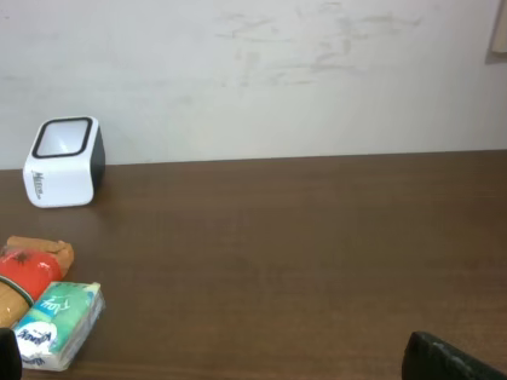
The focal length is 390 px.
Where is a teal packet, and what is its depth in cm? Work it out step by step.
Location: (52, 329)
Edge pixels: (27, 367), (82, 283)
Span in pixels = sqrt((82 - 27)^2 + (367 - 283)^2) = 100 px
Real span ≈ 7.7 cm
Depth = focal length * real span / span in pixels = 390 * 7.7 / 100 = 30.0 cm
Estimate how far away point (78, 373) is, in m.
0.298
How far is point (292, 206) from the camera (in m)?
0.494
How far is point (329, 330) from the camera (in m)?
0.316
